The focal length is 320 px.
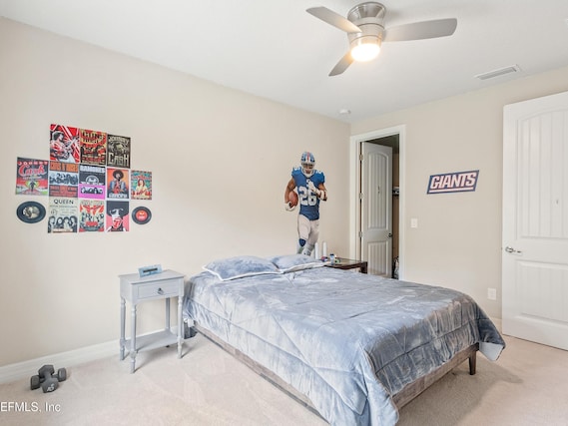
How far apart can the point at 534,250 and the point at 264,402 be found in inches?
114

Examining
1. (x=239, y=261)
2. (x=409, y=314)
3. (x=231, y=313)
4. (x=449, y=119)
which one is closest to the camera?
(x=409, y=314)

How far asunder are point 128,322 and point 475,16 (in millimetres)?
3592

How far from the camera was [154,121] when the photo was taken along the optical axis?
9.49 feet

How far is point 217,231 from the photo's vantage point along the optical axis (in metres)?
3.34

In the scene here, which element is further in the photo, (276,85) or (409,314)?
(276,85)

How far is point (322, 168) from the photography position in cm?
447

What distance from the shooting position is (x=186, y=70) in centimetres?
303

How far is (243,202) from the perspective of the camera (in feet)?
11.8

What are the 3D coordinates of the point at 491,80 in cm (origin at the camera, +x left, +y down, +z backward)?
(-213, -137, -336)

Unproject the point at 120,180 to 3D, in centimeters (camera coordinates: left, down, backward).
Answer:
(141, -28, -269)

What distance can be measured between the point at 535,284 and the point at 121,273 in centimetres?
382

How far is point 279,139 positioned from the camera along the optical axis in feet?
13.0

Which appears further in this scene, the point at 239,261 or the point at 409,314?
the point at 239,261

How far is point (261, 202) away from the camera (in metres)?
3.76

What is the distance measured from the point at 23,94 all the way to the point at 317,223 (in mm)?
3352

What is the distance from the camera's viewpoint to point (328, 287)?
2.67 m

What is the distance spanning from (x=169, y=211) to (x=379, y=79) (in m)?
2.48

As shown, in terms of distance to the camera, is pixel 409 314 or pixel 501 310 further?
pixel 501 310

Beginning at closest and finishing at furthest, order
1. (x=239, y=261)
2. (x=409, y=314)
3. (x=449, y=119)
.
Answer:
(x=409, y=314)
(x=239, y=261)
(x=449, y=119)

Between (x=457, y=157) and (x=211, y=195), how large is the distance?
288cm

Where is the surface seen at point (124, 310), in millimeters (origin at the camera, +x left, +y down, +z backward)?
(1302, 796, -2540)

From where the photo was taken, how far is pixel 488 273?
11.7 feet
